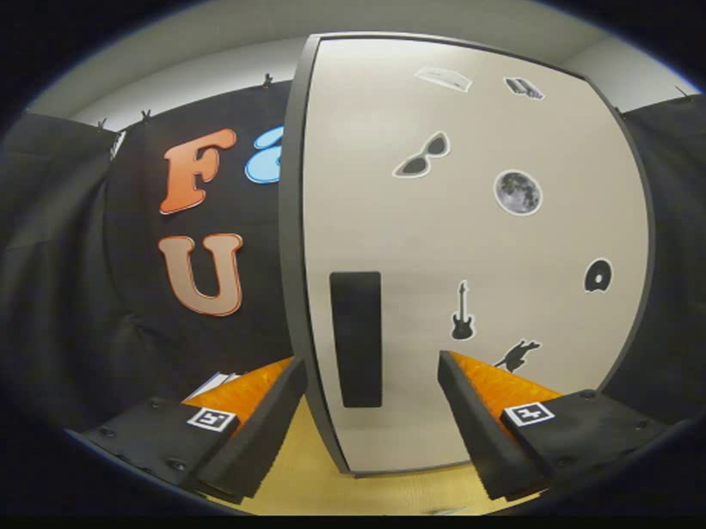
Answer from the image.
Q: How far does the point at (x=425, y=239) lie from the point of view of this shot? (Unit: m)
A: 0.208 m from the camera.
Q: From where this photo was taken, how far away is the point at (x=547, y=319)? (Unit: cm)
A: Its depth is about 21.5 cm.
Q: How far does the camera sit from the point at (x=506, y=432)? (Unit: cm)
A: 6.4 cm.
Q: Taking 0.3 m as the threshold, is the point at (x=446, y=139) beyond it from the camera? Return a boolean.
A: False
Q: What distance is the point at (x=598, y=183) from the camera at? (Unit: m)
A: The point at (x=598, y=183) sits about 0.196 m away.
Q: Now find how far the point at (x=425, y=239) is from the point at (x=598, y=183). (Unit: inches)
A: ~8.3 in
